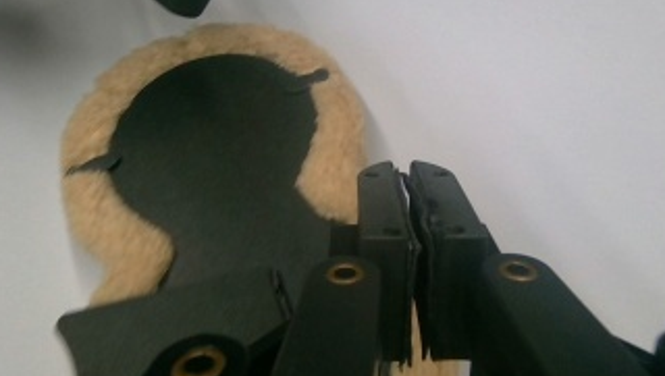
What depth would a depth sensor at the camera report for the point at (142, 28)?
0.264m.

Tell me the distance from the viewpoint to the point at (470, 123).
0.218m.

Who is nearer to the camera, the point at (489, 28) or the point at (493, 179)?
The point at (493, 179).

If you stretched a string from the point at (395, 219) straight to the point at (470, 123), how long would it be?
0.151m.

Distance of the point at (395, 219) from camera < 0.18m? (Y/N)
Y.

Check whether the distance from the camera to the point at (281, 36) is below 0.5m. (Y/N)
Y.

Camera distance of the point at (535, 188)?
0.201m.

